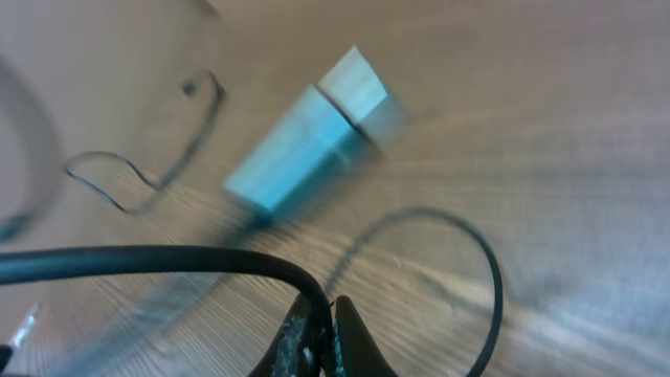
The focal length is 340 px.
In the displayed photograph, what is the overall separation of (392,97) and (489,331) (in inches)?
7.95

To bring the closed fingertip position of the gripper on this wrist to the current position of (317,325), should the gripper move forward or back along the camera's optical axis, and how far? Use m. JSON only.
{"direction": "back", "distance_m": 0.021}

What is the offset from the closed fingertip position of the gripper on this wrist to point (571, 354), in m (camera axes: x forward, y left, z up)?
(0.065, -0.114, -0.045)

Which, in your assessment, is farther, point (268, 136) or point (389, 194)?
point (268, 136)

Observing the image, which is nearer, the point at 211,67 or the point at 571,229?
the point at 571,229

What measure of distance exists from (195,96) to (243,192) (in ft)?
1.042

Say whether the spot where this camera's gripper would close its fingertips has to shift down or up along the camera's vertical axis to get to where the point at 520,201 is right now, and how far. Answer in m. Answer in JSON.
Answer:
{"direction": "up", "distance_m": 0.026}

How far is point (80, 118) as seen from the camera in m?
0.645

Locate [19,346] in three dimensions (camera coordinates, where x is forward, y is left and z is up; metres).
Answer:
(0.617, 0.572, -0.291)

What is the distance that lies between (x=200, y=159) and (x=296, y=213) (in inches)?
9.47

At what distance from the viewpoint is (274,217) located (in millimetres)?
332

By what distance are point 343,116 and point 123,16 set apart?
2.024ft

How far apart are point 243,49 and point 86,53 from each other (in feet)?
1.074

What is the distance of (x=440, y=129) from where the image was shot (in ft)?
0.848

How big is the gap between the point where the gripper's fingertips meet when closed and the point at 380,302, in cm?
14.5

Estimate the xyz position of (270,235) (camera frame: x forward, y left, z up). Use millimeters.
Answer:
(326, 59, -46)

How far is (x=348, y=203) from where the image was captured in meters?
0.283

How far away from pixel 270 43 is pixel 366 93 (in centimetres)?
25.7

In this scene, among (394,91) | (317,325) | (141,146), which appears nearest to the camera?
(317,325)

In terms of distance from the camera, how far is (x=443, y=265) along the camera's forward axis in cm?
21.4

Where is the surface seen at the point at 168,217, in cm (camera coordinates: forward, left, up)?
(47.2, 22.9, -4.2)

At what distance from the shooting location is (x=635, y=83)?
0.191 m

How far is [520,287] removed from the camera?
0.183m

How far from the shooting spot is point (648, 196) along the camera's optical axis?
0.167m

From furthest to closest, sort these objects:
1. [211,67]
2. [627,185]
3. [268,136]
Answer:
1. [211,67]
2. [268,136]
3. [627,185]

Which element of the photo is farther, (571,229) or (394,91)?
(394,91)

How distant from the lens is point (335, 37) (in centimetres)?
40.7
